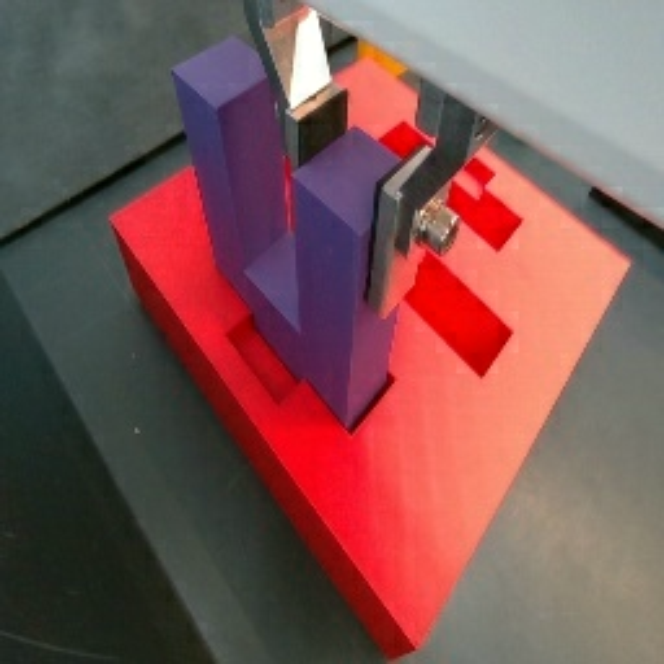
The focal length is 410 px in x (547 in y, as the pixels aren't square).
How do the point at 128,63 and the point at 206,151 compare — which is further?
the point at 128,63

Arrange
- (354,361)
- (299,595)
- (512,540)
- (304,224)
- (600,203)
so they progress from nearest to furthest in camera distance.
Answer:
(304,224)
(354,361)
(299,595)
(512,540)
(600,203)

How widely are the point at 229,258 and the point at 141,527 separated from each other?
11.7cm

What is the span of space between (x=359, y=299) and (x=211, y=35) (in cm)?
30.9

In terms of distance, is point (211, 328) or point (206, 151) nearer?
point (206, 151)

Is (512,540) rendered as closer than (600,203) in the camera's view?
Yes

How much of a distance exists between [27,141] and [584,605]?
16.43 inches

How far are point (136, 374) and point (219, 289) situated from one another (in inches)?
3.08

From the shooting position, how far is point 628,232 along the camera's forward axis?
0.353 meters

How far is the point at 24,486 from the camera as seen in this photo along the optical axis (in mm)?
155

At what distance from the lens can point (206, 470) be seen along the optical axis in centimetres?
22.9

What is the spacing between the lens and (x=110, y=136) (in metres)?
0.317

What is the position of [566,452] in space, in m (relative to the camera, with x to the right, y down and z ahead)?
(0.153, 0.056, 0.254)

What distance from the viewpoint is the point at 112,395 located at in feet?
0.802

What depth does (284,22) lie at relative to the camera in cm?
11.8

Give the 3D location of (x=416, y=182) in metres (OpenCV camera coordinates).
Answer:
(0.025, -0.031, 0.112)

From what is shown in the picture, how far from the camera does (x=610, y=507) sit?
0.790 ft

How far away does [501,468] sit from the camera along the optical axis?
188 mm

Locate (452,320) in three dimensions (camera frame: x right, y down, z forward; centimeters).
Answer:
(8.1, -0.7, 25.6)

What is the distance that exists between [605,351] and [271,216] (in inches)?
9.96

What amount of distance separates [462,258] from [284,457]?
0.468ft

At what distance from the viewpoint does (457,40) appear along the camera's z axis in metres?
0.065

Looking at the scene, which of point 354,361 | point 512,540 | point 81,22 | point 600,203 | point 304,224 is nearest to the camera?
point 304,224
